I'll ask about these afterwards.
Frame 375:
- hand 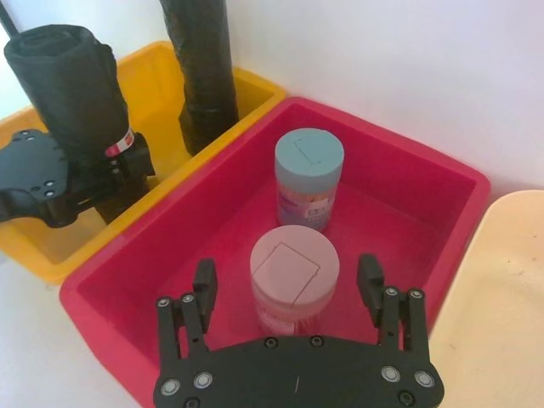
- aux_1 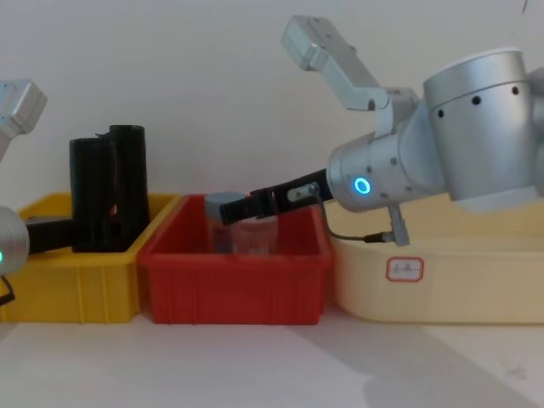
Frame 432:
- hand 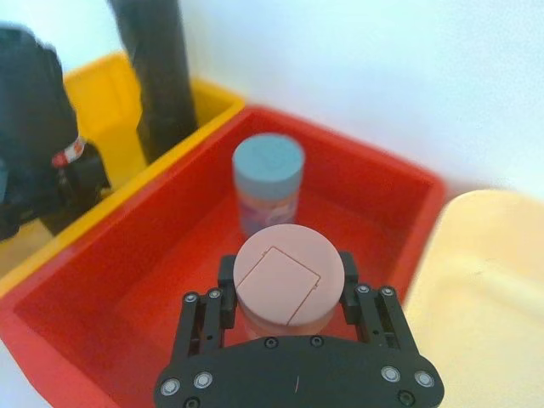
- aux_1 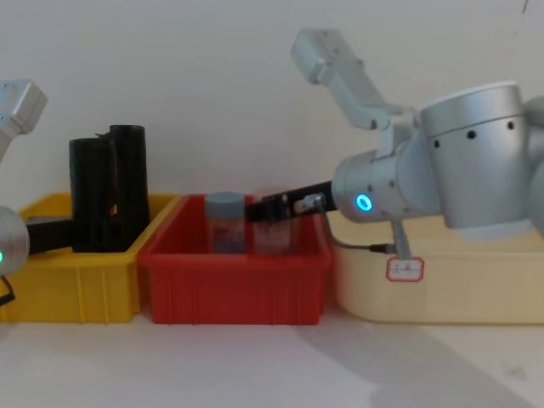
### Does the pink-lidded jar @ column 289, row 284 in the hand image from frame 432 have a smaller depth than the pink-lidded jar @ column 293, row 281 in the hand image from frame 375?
yes

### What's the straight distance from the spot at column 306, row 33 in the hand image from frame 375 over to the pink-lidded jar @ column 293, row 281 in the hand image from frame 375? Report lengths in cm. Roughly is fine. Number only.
20

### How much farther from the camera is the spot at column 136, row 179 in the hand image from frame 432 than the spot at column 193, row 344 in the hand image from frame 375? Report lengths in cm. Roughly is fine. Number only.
10

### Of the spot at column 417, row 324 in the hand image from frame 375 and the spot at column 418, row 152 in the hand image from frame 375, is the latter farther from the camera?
yes

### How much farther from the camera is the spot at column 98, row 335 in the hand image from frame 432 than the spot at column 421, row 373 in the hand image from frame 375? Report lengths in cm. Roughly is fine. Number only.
13

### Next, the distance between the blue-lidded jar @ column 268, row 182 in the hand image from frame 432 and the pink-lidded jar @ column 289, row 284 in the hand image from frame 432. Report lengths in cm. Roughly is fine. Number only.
9

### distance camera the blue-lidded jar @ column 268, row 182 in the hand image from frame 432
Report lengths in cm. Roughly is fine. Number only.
22

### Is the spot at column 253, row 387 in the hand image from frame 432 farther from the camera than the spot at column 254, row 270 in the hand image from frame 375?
no

